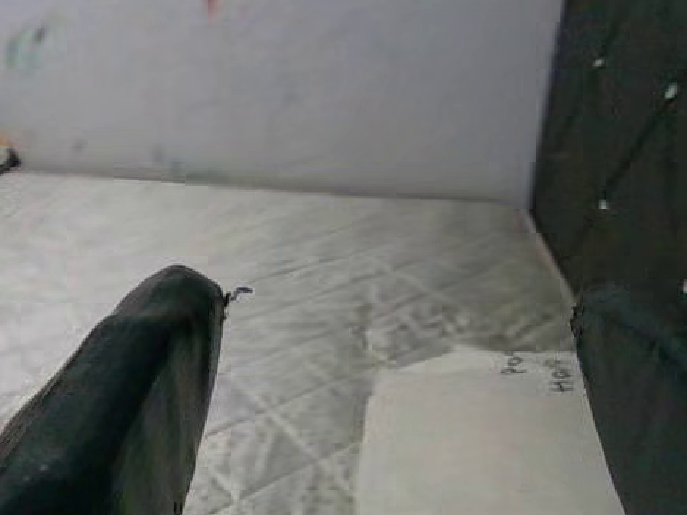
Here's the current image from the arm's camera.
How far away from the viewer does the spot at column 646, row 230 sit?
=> approx. 71.7 centimeters
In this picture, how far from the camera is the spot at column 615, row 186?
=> approx. 81.9 centimeters
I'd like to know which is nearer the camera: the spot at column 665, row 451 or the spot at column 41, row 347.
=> the spot at column 665, row 451
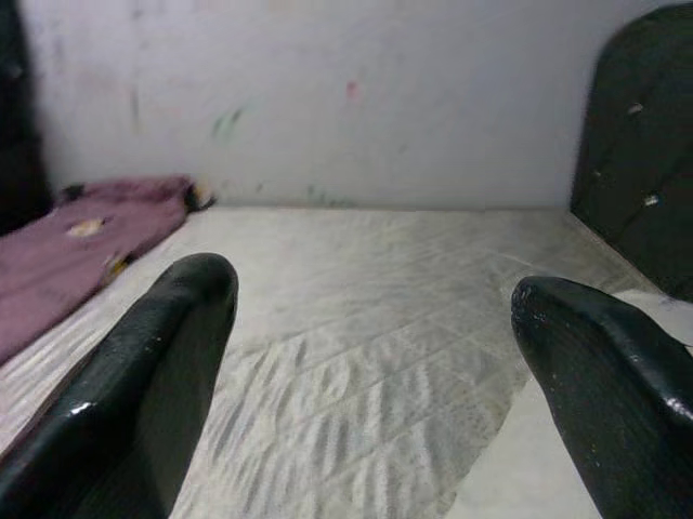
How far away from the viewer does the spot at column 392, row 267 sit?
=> approx. 107.4 centimeters
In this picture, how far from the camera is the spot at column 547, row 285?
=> approx. 8.9 centimeters
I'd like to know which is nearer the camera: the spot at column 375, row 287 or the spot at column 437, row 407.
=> the spot at column 437, row 407
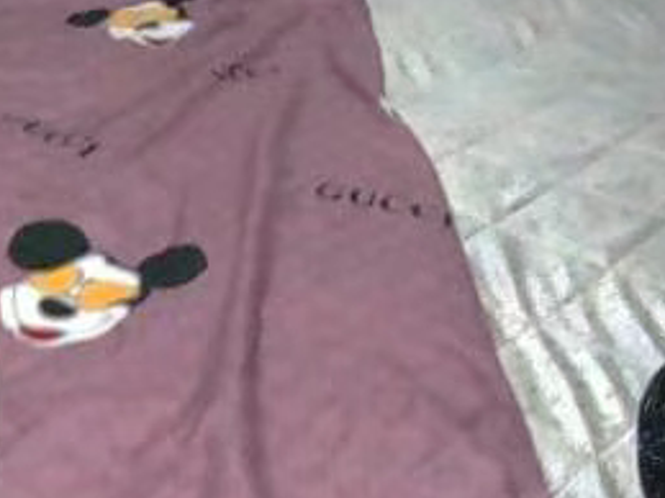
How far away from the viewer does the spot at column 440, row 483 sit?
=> approx. 49.1 centimeters
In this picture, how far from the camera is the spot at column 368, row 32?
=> approx. 108.8 centimeters
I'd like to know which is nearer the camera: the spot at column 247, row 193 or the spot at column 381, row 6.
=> the spot at column 247, row 193
